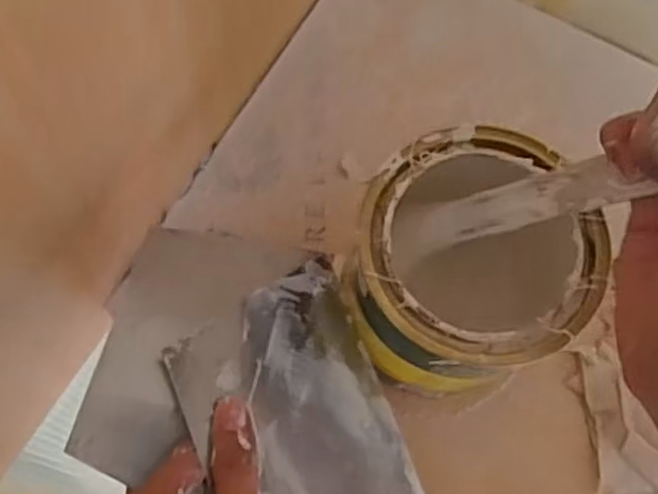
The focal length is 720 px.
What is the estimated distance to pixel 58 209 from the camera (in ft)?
1.015

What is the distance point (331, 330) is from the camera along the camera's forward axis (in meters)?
0.361

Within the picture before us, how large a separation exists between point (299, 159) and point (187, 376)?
0.181m

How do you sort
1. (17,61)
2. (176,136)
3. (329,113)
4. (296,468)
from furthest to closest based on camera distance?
(329,113) → (176,136) → (296,468) → (17,61)

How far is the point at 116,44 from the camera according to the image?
28.2 centimetres

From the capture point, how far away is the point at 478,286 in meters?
0.403

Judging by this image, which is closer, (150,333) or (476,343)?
(476,343)

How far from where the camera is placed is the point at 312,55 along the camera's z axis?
18.54 inches

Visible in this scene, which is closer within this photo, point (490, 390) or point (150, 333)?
point (150, 333)

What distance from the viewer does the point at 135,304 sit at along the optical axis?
13.43 inches

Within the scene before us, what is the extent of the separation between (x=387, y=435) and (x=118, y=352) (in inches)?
5.38

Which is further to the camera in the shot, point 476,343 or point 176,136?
point 176,136

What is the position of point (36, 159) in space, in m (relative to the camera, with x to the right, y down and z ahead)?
(-0.113, -0.034, 0.272)

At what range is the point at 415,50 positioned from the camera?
18.88 inches

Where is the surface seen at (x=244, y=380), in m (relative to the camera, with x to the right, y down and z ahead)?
(-0.039, 0.061, 0.332)

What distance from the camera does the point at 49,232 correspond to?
0.314m

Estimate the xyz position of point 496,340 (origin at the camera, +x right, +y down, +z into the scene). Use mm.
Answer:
(68, 38, 297)

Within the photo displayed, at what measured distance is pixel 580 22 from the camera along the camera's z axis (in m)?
0.480

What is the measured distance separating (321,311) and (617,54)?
0.873 feet

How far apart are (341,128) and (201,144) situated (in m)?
0.092

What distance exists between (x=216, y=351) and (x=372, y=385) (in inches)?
3.28

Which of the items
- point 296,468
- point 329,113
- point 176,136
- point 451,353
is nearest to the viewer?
point 451,353

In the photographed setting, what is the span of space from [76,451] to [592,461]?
10.73 inches
